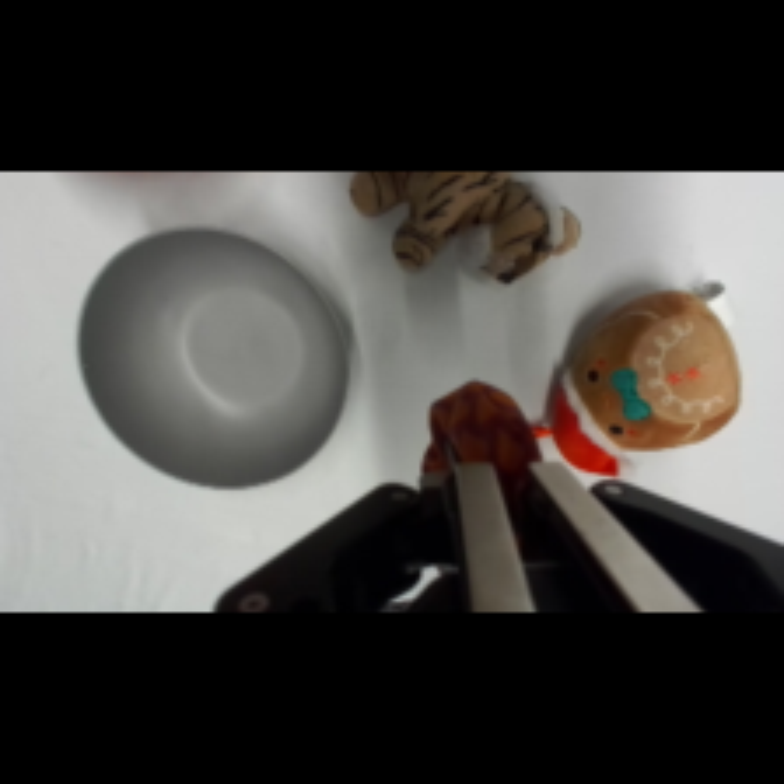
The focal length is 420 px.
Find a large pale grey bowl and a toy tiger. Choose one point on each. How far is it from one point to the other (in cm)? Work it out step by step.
Large pale grey bowl: pixel (208, 355), depth ≈ 33.5 cm
Toy tiger: pixel (526, 232), depth ≈ 26.2 cm
Difference across the image ≈ 23.9 cm
Depth difference = 33.5 - 26.2 = 7.3 cm
Distance = √(difference across the image² + depth difference²) = √(23.9² + 7.3²) = 25.0 cm
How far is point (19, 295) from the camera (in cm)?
32.2
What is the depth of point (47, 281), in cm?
31.9
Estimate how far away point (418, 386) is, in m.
0.345
